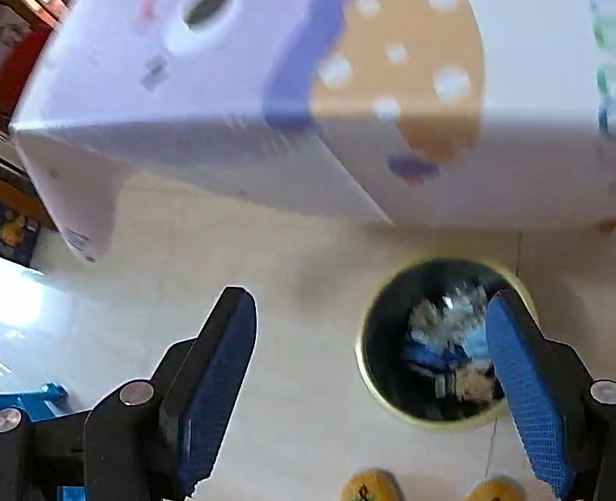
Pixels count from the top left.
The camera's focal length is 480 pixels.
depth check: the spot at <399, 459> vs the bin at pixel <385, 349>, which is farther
The spot at <399, 459> is further away.
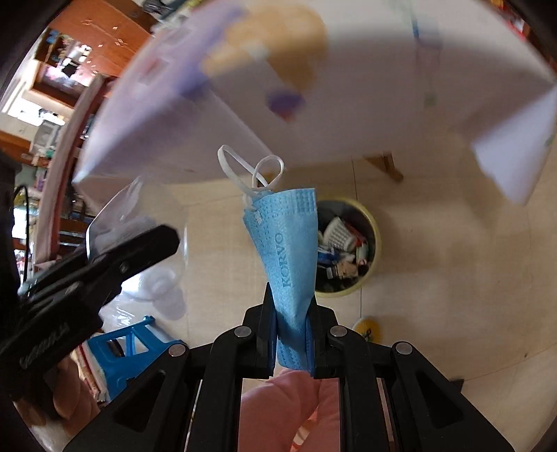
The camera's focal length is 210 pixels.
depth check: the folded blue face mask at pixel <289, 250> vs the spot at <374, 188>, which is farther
The spot at <374, 188> is further away.
